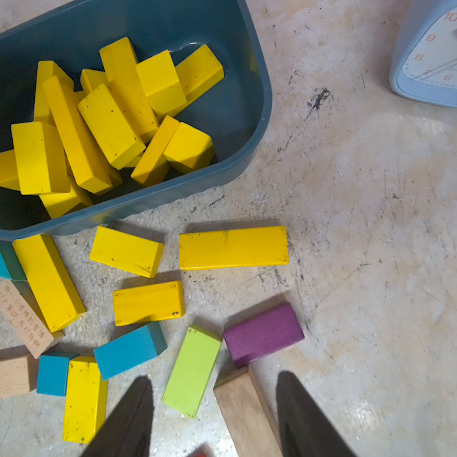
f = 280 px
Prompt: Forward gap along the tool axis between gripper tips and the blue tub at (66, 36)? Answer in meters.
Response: 0.223 m

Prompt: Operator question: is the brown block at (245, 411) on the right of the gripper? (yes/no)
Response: Yes

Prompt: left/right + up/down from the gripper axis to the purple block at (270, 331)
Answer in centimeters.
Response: Right by 4.5 cm and down by 6.8 cm

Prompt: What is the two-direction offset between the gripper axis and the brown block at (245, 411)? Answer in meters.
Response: Right by 0.024 m and down by 0.103 m

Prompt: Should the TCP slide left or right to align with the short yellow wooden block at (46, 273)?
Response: Left

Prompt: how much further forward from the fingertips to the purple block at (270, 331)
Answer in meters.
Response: 0.103 m

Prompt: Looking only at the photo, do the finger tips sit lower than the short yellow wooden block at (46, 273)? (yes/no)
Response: Yes

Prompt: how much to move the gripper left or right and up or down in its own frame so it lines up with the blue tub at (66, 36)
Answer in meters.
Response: Left by 0.128 m and up by 0.130 m

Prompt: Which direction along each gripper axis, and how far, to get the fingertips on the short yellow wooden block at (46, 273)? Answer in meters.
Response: Left by 0.152 m, down by 0.048 m and forward by 0.148 m

